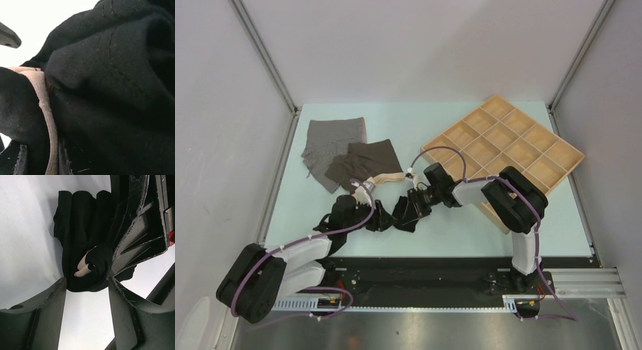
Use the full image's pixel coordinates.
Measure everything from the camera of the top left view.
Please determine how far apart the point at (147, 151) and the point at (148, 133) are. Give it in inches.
0.2 in
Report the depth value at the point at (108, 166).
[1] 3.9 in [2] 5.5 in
[1]
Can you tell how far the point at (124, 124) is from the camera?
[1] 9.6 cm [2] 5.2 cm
[1]
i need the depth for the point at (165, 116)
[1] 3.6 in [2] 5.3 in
[1]
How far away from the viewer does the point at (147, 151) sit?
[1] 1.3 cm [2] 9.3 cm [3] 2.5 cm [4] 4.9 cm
[2]
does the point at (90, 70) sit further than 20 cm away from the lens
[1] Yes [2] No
[2]
